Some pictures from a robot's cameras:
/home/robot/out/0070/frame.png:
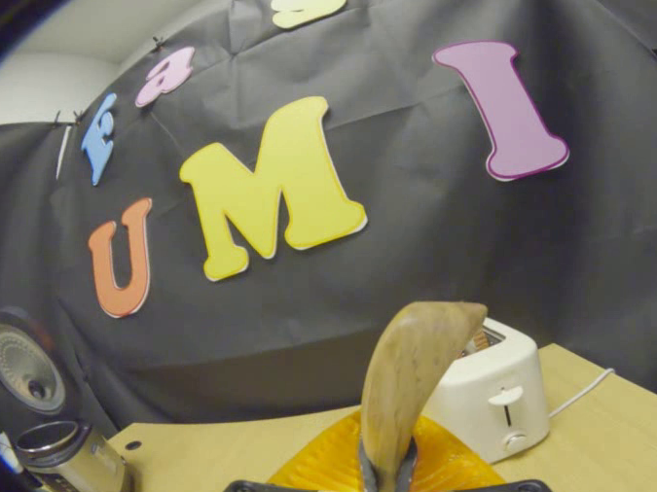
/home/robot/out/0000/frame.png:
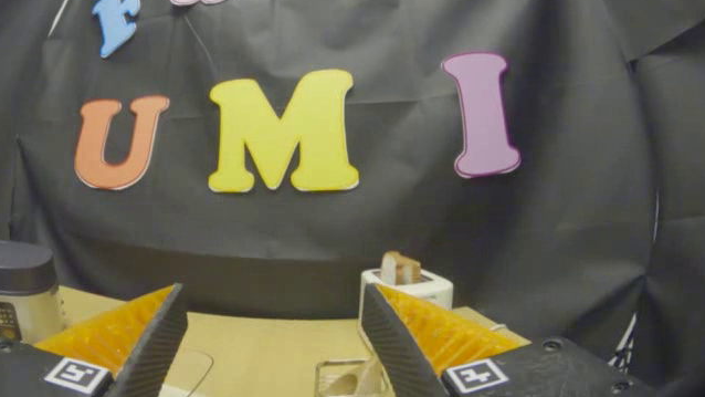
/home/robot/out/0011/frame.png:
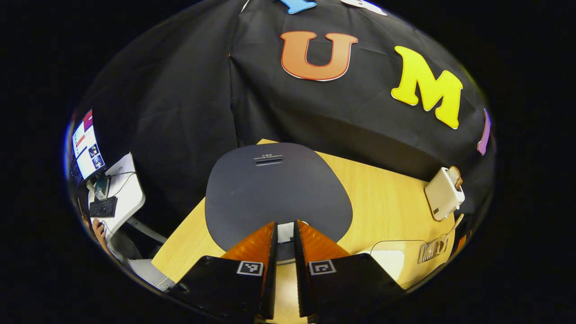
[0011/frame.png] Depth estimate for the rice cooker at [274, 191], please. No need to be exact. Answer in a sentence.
Its depth is about 0.20 m.
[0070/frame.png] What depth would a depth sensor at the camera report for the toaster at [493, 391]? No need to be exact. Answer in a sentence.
It's 0.25 m away.
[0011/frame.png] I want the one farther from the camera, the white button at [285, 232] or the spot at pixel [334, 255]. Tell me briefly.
Farther: the white button at [285, 232]
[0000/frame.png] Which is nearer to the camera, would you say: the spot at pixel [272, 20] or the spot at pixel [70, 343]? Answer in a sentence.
The spot at pixel [70, 343] is closer to the camera.
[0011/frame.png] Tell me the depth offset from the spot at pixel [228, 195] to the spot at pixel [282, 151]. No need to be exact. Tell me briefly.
Close to 0.09 m.
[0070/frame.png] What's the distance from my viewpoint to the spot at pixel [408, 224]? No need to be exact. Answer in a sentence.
It's about 0.51 m away.
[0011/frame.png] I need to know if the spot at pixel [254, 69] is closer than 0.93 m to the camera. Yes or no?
Yes.
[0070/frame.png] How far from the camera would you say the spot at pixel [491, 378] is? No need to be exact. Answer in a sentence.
It's about 0.25 m away.
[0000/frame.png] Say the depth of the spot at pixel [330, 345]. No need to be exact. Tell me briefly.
0.68 m, roughly.
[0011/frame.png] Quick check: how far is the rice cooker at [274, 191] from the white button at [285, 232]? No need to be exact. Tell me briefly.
Estimated: 0.07 m.
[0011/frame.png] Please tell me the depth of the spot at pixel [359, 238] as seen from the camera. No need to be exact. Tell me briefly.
Around 0.29 m.
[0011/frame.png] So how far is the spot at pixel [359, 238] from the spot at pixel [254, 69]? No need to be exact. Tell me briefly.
Around 0.80 m.
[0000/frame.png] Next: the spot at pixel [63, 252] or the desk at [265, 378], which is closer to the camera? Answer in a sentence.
It's the desk at [265, 378].
